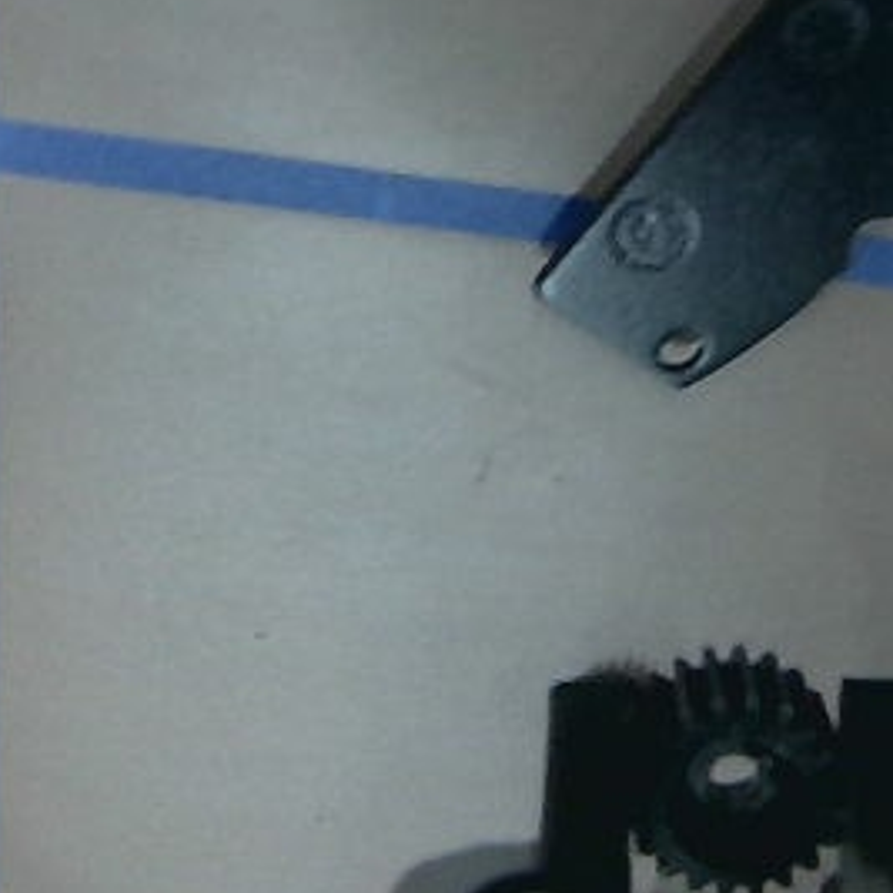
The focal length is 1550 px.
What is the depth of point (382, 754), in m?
0.322
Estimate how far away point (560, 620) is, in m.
0.310
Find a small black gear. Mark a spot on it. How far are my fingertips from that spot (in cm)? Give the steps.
Where the fingertips would meet: pixel (731, 776), depth ≈ 16.0 cm
Small black gear: pixel (747, 801), depth ≈ 15.5 cm
Ahead = object depth − fingertip depth = 15.5 − 16.0 = -0.5 cm
Right of the fingertips ≈ 0.1 cm
Down from the fingertips ≈ 0.0 cm
Distance = √(ahead² + right² + down²) = √((-0.5)² + 0.1² + 0.0²) = 0.5 cm
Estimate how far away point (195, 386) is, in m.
0.284
